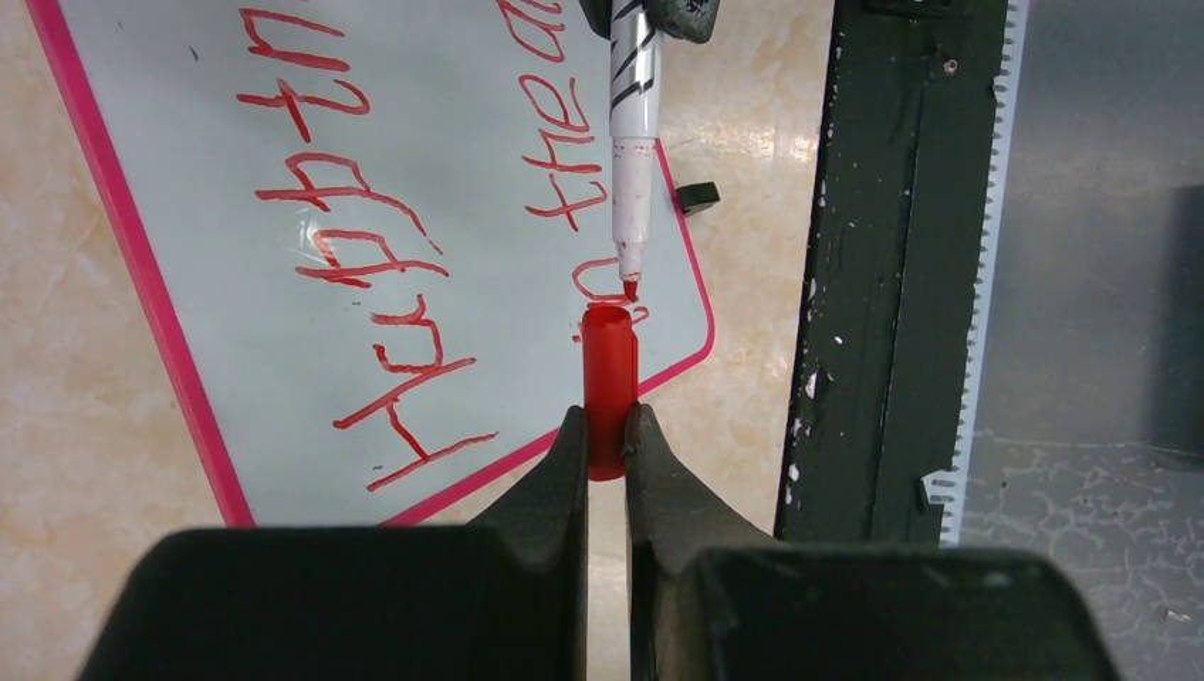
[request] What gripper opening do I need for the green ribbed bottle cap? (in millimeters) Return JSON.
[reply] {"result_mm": null}
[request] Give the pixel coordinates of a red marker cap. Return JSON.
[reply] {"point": [609, 383]}
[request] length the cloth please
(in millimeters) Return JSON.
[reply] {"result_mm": null}
